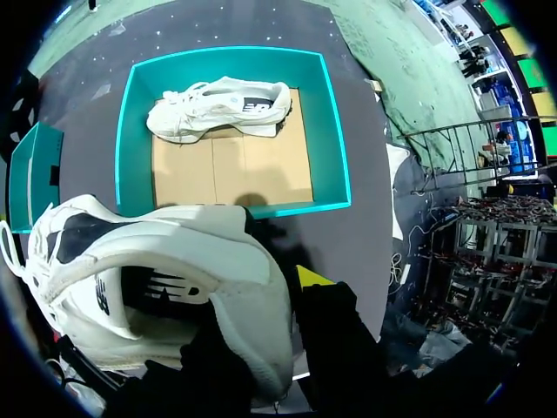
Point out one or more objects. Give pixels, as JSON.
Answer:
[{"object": "white shoe", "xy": [149, 279]}]

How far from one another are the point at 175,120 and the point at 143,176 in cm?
12.4

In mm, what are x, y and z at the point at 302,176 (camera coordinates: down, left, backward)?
(-54, -44, -408)

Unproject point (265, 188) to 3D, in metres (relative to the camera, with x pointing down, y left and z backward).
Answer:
(-0.025, 0.037, -0.387)

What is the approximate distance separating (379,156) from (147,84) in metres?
0.624

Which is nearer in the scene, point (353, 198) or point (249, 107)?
point (249, 107)

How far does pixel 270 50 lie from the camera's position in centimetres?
25.3

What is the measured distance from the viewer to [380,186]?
481 millimetres

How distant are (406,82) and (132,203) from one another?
2808 millimetres

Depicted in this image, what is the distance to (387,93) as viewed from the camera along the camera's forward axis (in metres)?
1.470

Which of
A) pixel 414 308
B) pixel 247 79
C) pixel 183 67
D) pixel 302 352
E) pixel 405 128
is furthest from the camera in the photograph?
pixel 414 308

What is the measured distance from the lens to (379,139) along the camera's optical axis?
481 mm

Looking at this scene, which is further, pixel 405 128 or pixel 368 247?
pixel 405 128

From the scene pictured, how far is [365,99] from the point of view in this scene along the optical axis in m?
0.468

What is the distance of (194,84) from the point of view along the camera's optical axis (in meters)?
0.248

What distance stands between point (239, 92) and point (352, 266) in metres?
0.501

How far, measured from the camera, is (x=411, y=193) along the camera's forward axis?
1.579 m

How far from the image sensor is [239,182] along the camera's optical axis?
1.224ft
